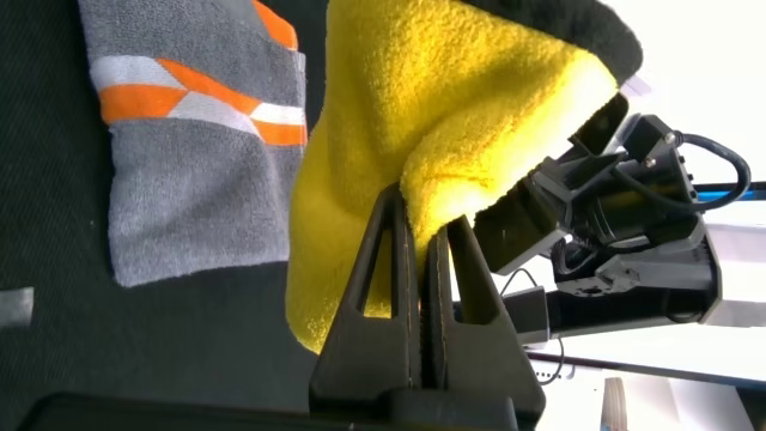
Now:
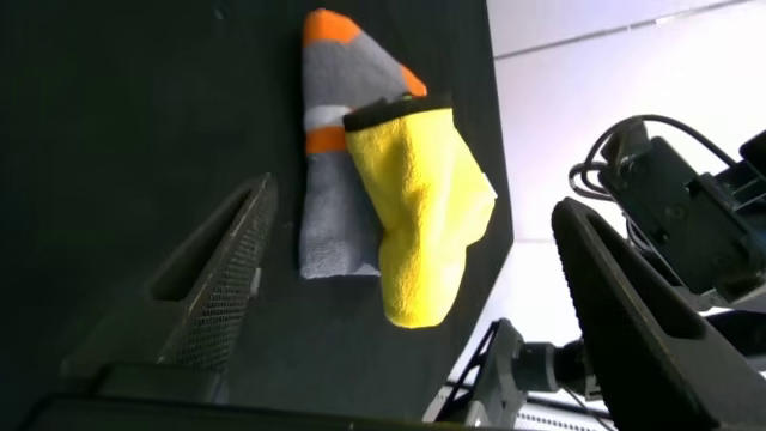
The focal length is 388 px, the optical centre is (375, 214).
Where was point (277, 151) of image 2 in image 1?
[46, 123]
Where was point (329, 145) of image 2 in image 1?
[129, 111]
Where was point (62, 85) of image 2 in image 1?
out of view
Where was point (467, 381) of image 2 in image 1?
hidden
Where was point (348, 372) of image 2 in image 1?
[210, 383]
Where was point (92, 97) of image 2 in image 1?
out of view
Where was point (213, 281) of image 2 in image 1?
on the gripper
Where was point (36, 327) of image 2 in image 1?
out of view
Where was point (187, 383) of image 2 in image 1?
on the gripper
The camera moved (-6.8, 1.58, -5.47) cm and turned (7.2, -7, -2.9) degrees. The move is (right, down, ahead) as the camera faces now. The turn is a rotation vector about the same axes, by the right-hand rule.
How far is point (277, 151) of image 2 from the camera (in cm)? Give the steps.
Same point in image 1: (46, 123)
Lens distortion: small
With the camera's turn undone = (46, 123) rotated by (-7.2, 7, 2.9) degrees = (129, 165)
Disparity in x = 129 − 277 = -148 px
Pixels from centre = 129 − 375 = -246 px
Depth = (focal length × move right − pixels from centre × move ahead) / disparity = (388 × (-6.8) − (-246) × (-5.47)) / (-148) = (-2638.4 − 1345.62) / (-148) = -3984.02 / (-148) = 26.9 cm
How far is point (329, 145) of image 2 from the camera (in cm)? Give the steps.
Same point in image 1: (129, 111)
Lens distortion: small
With the camera's turn undone = (129, 111) rotated by (-7.2, 7, 2.9) degrees = (200, 157)
Disparity in x = 200 − 329 = -129 px
Pixels from centre = 200 − 375 = -175 px
Depth = (focal length × move right − pixels from centre × move ahead) / disparity = (388 × (-6.8) − (-175) × (-5.47)) / (-129) = (-2638.4 − 957.25) / (-129) = -3595.65 / (-129) = 27.9 cm
